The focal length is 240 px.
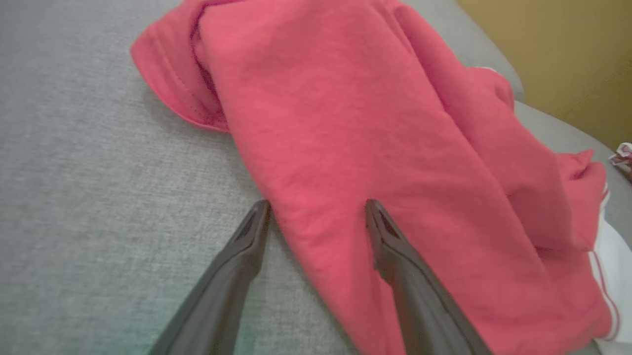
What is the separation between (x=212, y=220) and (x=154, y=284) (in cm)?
3.1

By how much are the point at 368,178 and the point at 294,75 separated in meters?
0.06

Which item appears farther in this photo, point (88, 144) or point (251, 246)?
point (88, 144)

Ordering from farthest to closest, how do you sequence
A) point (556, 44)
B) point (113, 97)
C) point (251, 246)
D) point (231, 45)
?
point (556, 44)
point (113, 97)
point (231, 45)
point (251, 246)

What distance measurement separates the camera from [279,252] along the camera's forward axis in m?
0.11

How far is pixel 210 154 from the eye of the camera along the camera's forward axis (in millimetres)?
124

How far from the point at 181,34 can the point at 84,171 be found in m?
0.07

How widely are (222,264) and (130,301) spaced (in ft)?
0.14

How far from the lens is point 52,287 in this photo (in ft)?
0.25

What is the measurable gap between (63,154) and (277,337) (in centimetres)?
12.1

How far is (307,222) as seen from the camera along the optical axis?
4.05 inches

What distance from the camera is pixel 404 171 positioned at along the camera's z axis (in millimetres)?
110

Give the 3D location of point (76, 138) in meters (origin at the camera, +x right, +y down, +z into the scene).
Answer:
(-0.111, -0.023, 0.106)

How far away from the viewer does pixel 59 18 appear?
0.496 feet

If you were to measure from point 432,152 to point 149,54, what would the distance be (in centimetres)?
14.1

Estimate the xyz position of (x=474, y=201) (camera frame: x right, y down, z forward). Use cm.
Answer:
(6.8, 0.6, 10.3)

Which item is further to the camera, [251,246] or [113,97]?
[113,97]

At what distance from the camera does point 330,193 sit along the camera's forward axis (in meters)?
0.11

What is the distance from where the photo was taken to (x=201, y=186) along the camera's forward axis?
11.3 centimetres

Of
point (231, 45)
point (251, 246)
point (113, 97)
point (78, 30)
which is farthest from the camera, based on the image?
point (78, 30)

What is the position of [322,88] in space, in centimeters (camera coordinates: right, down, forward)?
(0.3, -4.7, 11.3)

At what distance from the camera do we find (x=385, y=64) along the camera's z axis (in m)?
0.11

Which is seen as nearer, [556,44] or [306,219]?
[306,219]
